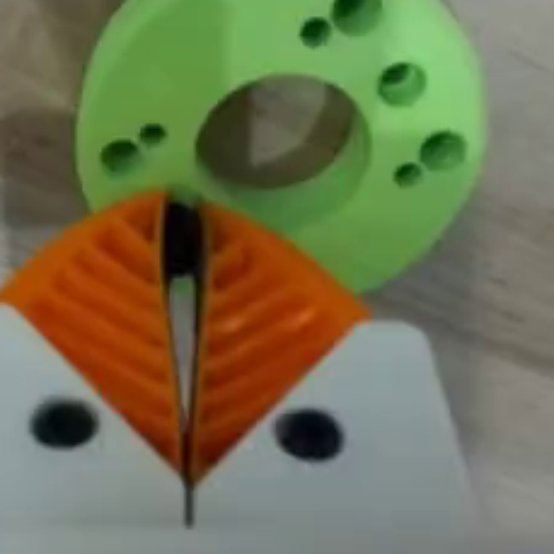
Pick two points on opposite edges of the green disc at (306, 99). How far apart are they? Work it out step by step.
True size ≈ 8.9 cm
Edges: (99, 33), (482, 155)
Size in pixels = √((482 − 99)² + (155 − 33)²) = 402 px
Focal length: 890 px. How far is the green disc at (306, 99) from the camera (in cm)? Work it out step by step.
Distance from the camera = focal length × true size ÷ size in pixels = 890 × 8.9 ÷ 402 = 19.7 cm
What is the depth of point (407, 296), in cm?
24.3
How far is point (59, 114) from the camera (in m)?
0.21
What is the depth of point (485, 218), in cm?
23.3
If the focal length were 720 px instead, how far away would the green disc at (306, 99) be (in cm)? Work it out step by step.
Distance from the camera = focal length × true size ÷ size in pixels = 720 × 8.9 ÷ 402 = 15.9 cm
